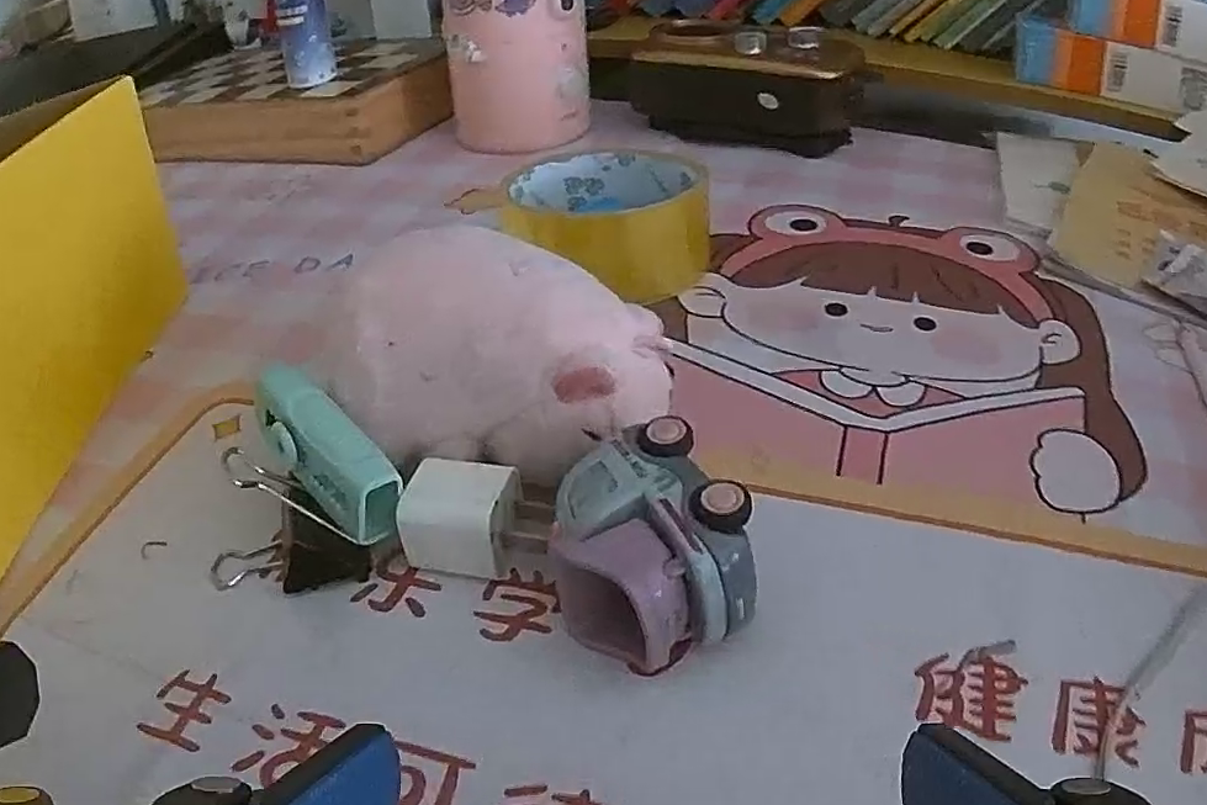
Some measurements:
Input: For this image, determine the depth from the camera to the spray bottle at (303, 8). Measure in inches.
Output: Around 19.1 in.
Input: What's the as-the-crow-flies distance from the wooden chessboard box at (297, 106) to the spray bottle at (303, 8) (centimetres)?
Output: 6.6 cm
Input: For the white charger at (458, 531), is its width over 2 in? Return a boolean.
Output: false
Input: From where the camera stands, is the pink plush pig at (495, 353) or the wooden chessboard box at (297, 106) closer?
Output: The pink plush pig is nearer the lens.
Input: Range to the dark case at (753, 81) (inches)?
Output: The camera is 19.0 in from the dark case at (753, 81).
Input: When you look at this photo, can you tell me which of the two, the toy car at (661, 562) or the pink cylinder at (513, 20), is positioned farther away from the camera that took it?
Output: The pink cylinder is further.
